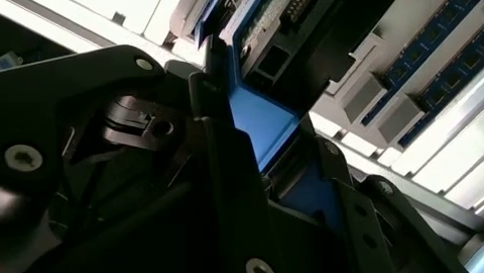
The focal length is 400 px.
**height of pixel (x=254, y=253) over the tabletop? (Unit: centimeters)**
23.5 centimeters

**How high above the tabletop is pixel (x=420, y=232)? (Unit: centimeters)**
20.6 centimeters

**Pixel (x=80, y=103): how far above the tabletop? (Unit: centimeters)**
20.5 centimeters

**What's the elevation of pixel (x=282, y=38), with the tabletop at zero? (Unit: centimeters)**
16.6 centimeters

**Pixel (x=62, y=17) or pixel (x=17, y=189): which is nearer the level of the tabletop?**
pixel (x=62, y=17)

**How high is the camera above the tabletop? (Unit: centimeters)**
28.2 centimeters

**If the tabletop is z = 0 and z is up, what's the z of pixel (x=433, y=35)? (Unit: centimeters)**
2.5 centimeters

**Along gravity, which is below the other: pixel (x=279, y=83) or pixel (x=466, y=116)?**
pixel (x=466, y=116)

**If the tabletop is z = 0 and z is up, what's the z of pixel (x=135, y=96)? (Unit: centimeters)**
19.0 centimeters

